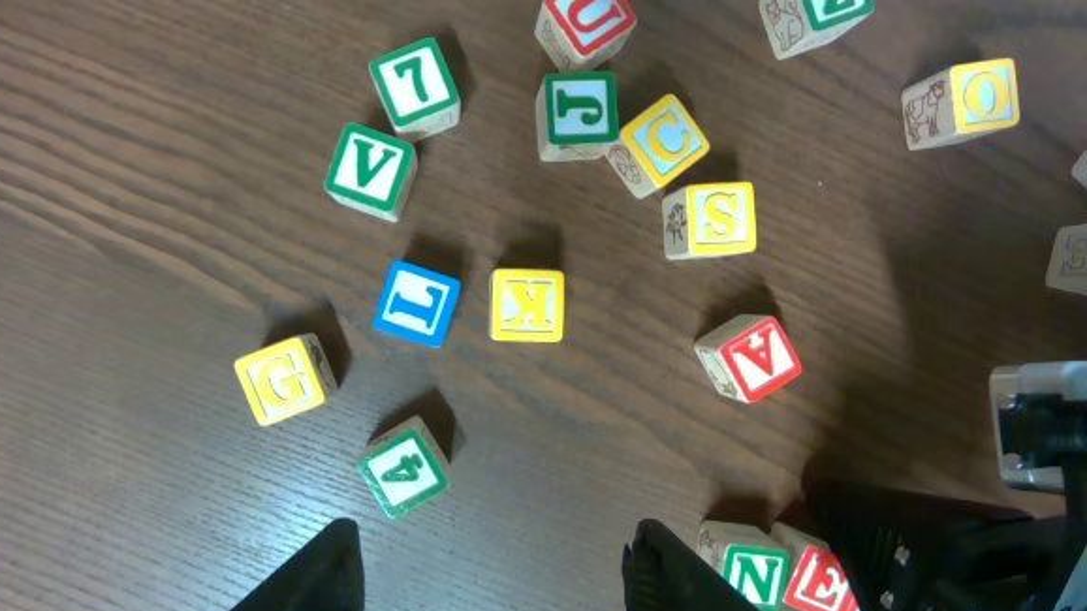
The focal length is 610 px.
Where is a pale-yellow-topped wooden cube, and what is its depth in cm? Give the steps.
Location: (286, 376)
Endpoints: (273, 344), (300, 412)
Span in the image = √((300 - 273)² + (412 - 344)²) = 73 px
Actual span ≈ 3.0 cm
Depth = focal length · actual span / span in the image = 610 · 3.0 / 73 = 25.1 cm
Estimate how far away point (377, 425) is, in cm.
28.8
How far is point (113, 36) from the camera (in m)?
0.272
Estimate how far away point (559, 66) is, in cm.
27.9
